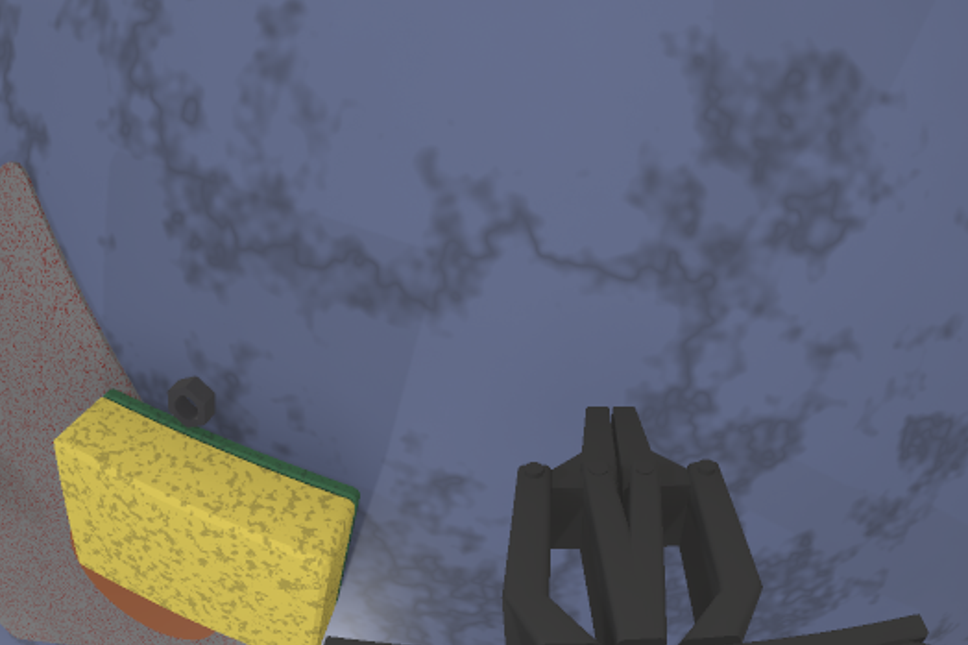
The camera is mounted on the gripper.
In 3D, how far are the fingertips from the nut?
(1) 11.7 inches (2) 6.0 inches
Answer: 2
Along the approach axis only, how far from the fingertips to point <72, 590>?
Answer: 0.8 inches
The sponge: how do the jaws need to move on all three axes to get there?
(1) 5.0 inches to the left, then 1.2 inches down, then 0.8 inches back (2) 5.0 inches to the right, then 1.2 inches down, then 0.8 inches back (3) 5.0 inches to the right, then 1.2 inches up, then 0.8 inches back (4) 5.0 inches to the left, then 1.2 inches up, then 0.8 inches back
Answer: 1
How far off are the gripper fingertips from point <24, 137>?
(1) 9.0 inches (2) 5.8 inches (3) 3.8 inches (4) 14.0 inches
Answer: 1
